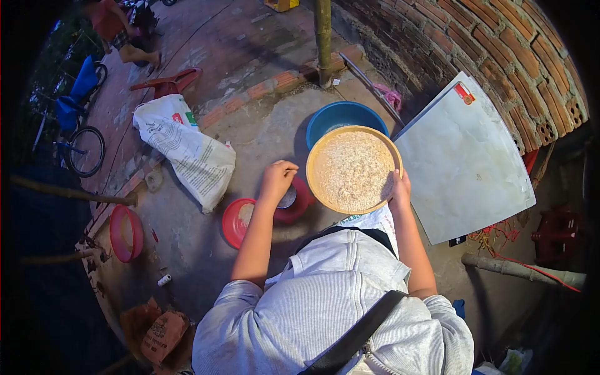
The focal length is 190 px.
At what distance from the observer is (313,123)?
35.65 inches

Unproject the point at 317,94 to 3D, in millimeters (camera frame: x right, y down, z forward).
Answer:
(80, -570, 1093)

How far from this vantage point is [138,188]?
41.62 inches

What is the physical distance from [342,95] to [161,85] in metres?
1.312

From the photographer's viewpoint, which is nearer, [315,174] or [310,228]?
[315,174]

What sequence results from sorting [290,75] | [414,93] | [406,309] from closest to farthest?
1. [406,309]
2. [414,93]
3. [290,75]

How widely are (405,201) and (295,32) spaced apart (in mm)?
1498

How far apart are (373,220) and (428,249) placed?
42.4 centimetres

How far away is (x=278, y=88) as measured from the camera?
41.63 inches

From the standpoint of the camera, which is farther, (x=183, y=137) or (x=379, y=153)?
(x=183, y=137)

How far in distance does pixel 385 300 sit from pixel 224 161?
3.268 feet

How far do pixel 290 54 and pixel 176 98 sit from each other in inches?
33.92

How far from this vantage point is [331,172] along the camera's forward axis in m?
0.541

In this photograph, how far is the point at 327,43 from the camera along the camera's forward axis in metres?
0.676

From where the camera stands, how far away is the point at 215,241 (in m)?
0.995

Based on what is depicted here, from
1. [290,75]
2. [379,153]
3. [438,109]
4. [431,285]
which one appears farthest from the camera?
[290,75]

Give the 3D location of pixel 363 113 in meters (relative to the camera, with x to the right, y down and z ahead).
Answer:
(0.284, -0.348, 0.849)

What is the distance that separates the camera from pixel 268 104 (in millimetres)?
1082

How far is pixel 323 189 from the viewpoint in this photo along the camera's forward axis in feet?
1.743

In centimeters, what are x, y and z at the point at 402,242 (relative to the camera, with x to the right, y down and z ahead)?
(23.2, 13.1, 39.8)

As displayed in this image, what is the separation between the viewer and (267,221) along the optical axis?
0.425 metres

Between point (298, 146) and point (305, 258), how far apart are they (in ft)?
2.511

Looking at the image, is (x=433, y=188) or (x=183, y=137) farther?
(x=183, y=137)
